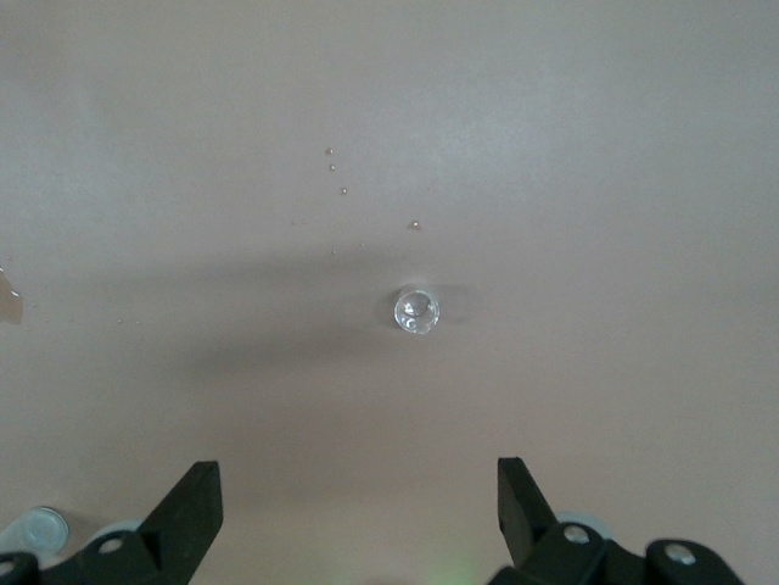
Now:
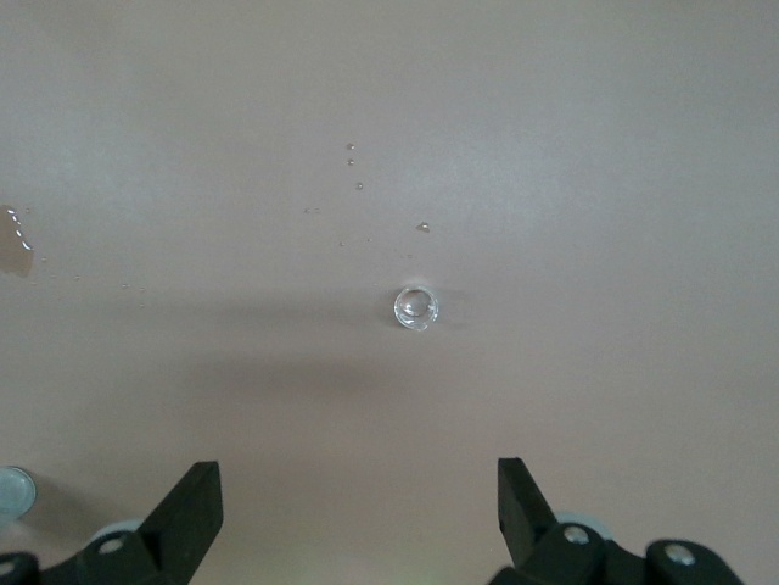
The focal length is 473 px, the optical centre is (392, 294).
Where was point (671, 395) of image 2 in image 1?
[679, 362]
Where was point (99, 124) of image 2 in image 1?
[65, 160]
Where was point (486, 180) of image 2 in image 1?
[473, 170]
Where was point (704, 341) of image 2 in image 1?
[709, 306]
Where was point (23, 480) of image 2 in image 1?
[53, 518]
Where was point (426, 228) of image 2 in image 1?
[417, 226]
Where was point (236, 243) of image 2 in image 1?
[226, 264]
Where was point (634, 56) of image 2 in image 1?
[615, 19]
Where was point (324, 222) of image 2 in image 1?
[312, 232]
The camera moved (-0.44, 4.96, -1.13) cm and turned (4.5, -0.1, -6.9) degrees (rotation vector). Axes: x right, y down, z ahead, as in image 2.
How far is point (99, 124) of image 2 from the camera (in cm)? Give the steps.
Match in image 1: (65, 160)
Lens distortion: small
Without the rotation = (65, 160) rotated by (-4.5, 0.1, 6.9) degrees = (89, 162)
Shift in y = 162 − 124 = 38 px
Pixels from centre = 162 − 294 = -132 px
Depth = (focal length × move down − pixels from centre × move ahead) ÷ shift = (473 × 4.96 − (-132) × (-1.13)) ÷ 38 = (2346.08 − 149.16) ÷ 38 = 2196.92 ÷ 38 = 57.8 cm
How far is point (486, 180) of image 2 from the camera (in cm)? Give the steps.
Match in image 1: (473, 170)
Lens distortion: small
Without the rotation = (473, 170) rotated by (-4.5, 0.1, 6.9) degrees = (484, 219)
Shift in y = 219 − 180 = 39 px
Pixels from centre = 219 − 294 = -75 px
Depth = (focal length × move down − pixels from centre × move ahead) ÷ shift = (473 × 4.96 − (-75) × (-1.13)) ÷ 39 = (2346.08 − 84.75) ÷ 39 = 2261.33 ÷ 39 = 58.0 cm
